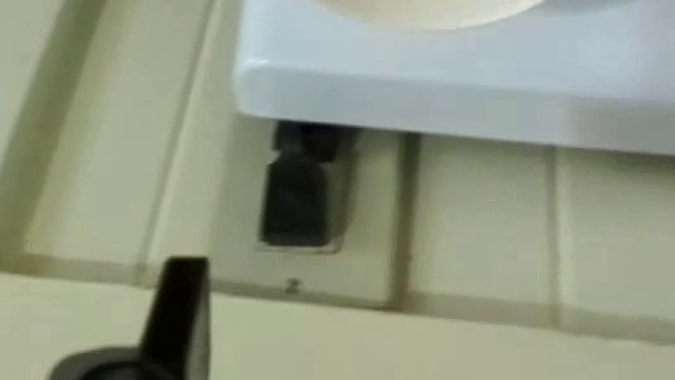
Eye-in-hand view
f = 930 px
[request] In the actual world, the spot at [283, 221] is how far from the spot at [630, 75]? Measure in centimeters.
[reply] 13.9 cm
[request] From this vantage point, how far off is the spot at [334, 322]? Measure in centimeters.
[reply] 34.7 cm
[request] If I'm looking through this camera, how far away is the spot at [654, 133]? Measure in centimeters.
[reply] 35.9 cm
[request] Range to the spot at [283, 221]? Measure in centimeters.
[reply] 35.9 cm
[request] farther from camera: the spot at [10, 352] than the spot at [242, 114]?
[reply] No
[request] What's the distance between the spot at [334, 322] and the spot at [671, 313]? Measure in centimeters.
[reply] 12.8 cm
